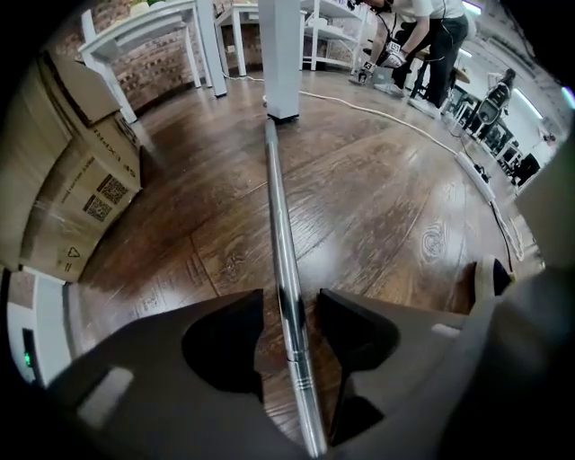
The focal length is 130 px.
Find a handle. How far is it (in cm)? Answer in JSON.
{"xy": [277, 207], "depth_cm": 14.8}
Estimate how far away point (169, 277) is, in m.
0.11
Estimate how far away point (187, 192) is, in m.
0.16
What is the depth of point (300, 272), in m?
0.12
